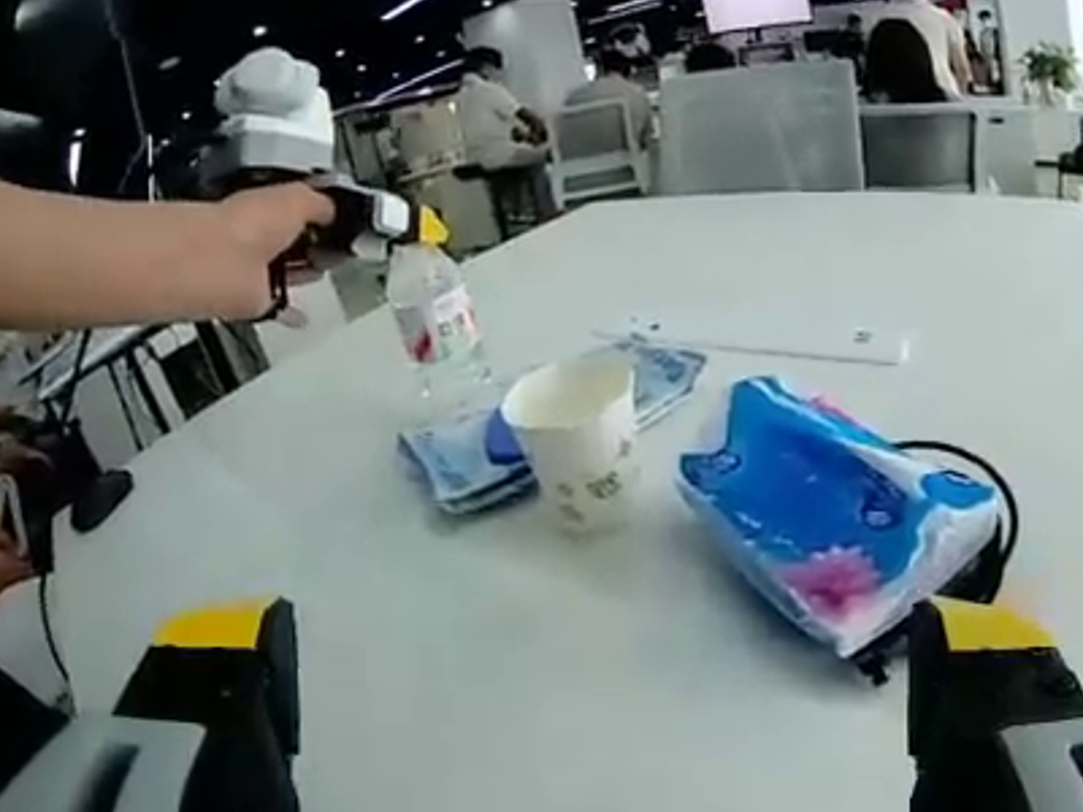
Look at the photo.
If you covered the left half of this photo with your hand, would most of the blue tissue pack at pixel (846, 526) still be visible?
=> yes
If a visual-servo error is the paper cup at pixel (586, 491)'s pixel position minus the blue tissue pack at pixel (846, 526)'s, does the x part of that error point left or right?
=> left
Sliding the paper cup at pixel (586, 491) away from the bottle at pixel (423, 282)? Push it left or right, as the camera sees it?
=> right
